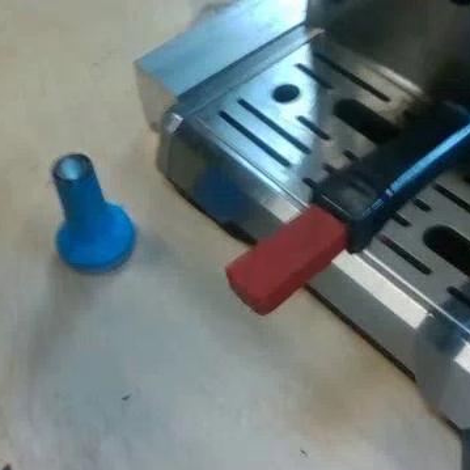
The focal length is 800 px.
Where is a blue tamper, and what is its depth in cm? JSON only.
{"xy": [90, 224], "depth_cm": 48.6}
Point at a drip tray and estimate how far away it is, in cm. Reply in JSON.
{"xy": [240, 92], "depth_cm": 50.6}
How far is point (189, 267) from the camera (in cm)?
50.2
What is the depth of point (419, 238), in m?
0.423
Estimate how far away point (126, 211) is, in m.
0.535
